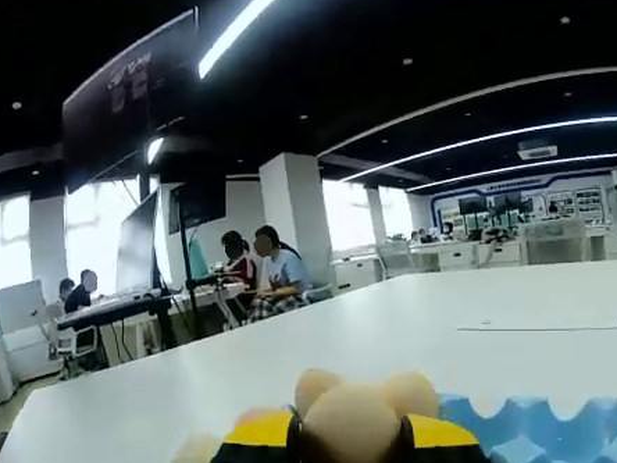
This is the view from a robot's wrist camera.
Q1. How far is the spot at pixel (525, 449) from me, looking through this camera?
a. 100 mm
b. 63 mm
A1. b

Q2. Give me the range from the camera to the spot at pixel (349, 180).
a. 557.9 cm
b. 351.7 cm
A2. a

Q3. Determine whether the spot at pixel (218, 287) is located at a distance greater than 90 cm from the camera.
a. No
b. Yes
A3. b

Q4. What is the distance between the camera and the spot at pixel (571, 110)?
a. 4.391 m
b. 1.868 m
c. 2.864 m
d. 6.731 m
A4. c

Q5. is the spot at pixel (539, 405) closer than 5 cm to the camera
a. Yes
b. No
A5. b

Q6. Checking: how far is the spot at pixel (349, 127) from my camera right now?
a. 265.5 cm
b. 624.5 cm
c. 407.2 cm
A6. c

